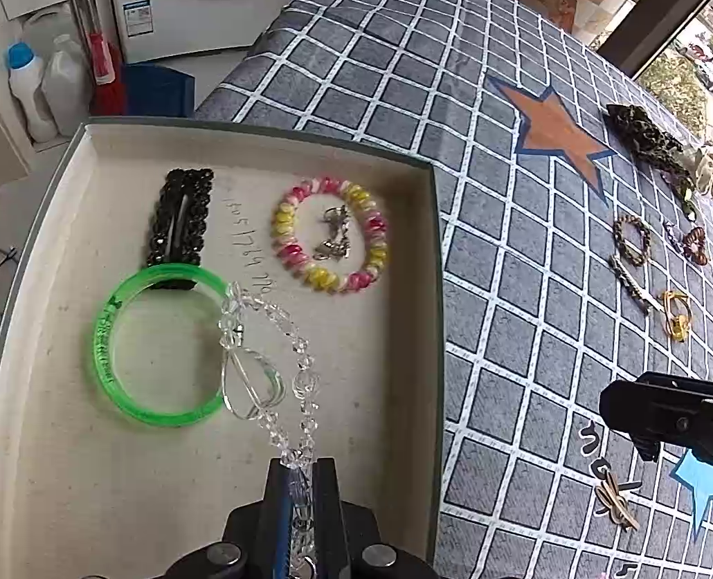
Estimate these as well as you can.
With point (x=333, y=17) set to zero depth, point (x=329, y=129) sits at -49 millimetres.
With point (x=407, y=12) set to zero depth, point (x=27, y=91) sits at 300 millimetres.
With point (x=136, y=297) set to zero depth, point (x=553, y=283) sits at 87 millimetres.
